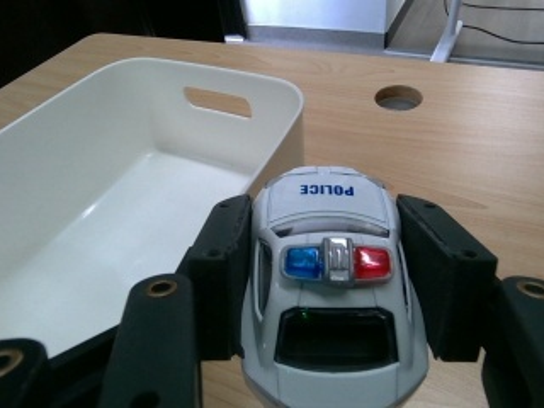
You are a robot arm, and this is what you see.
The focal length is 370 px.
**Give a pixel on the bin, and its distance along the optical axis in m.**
[34, 211], 0.306 meters

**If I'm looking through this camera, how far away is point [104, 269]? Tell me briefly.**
The z-distance from the camera to point [104, 269] is 0.293 meters.

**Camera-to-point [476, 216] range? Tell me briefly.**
Point [476, 216] has a depth from the camera of 0.270 meters.

